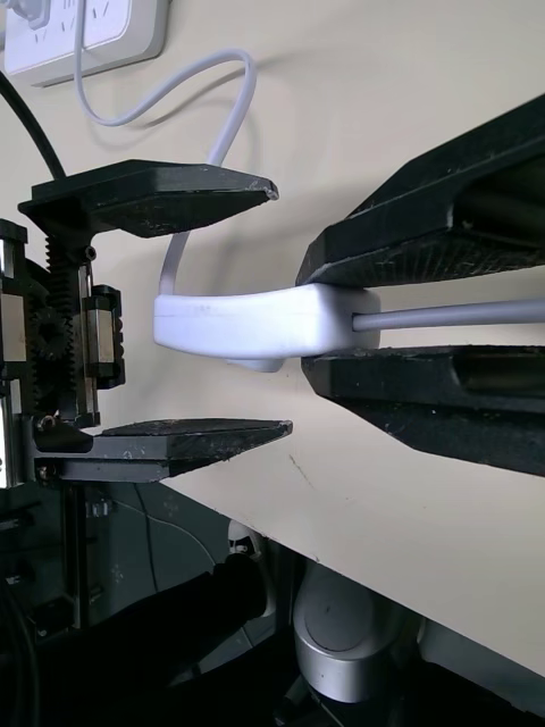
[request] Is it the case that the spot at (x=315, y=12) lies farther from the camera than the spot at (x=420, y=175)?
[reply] Yes.
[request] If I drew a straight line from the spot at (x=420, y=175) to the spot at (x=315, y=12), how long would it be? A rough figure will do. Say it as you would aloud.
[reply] Twenty centimetres.
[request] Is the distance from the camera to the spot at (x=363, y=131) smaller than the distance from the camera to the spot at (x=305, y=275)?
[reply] No.
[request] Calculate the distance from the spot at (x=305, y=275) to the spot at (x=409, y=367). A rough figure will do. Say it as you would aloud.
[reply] Three centimetres.
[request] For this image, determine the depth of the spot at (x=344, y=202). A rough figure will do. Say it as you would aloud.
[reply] Twenty centimetres.
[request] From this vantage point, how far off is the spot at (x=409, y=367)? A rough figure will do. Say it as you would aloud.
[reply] Six centimetres.
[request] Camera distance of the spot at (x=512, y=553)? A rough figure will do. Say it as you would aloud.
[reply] Sixteen centimetres.
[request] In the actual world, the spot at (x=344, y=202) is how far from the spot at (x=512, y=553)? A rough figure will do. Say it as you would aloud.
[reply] Sixteen centimetres.
